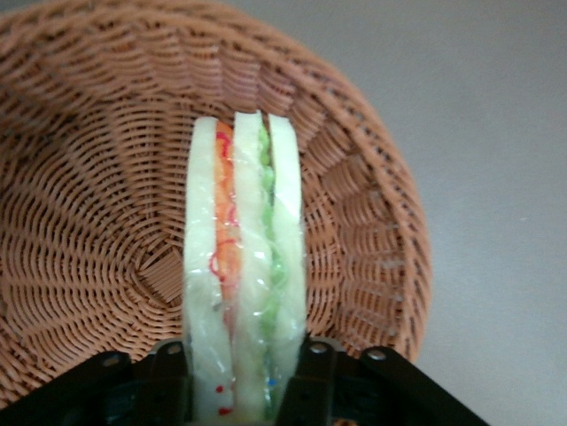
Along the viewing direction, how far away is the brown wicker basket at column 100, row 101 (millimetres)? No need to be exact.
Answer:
~196 millimetres
